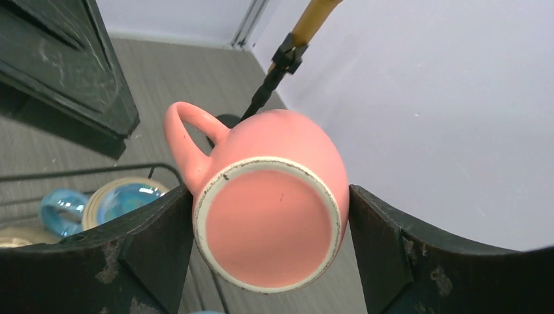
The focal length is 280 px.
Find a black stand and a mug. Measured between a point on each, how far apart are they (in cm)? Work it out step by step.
Black stand: at (287, 57), depth ~ 40.9 cm
Mug: at (268, 183), depth ~ 10.3 cm
Difference across the image ~ 15.6 cm
Depth difference = 40.9 - 10.3 = 30.6 cm
Straight-line distance = sqrt(difference across the image**2 + depth difference**2) = sqrt(15.6**2 + 30.6**2) = 34.3 cm
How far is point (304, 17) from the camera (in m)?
0.423
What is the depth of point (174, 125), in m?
0.135
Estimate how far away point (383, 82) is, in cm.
55.5
